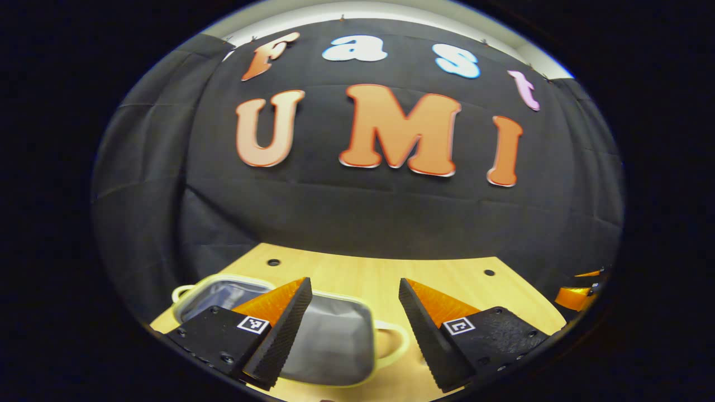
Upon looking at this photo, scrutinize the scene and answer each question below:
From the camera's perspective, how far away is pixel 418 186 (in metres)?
0.572

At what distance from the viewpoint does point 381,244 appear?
26.56 inches

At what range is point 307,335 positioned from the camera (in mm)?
287

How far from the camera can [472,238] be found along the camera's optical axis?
0.633 metres

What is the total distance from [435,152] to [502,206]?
41.6 centimetres

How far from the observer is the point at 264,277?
0.504 m

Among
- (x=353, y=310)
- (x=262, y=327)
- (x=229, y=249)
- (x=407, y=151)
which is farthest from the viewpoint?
(x=229, y=249)

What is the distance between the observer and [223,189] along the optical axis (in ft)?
2.065

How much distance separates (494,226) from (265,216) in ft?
3.212

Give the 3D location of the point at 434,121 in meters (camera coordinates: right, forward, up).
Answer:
(0.242, 0.464, 0.292)

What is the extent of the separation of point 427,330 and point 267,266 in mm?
651

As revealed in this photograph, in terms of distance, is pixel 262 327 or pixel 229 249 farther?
pixel 229 249

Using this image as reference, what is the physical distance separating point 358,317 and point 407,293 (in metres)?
0.331

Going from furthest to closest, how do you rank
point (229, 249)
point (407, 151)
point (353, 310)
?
point (229, 249), point (407, 151), point (353, 310)

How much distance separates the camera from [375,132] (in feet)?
1.649

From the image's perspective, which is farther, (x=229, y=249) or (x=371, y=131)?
(x=229, y=249)

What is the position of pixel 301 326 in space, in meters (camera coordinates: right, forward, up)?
(-0.130, 0.312, -0.327)

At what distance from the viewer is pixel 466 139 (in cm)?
48.1

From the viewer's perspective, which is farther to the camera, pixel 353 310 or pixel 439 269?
pixel 439 269

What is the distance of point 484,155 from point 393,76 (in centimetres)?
43.3

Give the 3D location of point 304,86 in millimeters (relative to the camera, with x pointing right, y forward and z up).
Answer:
(-174, 454, 444)

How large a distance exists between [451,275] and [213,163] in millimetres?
1118

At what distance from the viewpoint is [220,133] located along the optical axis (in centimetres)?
53.3
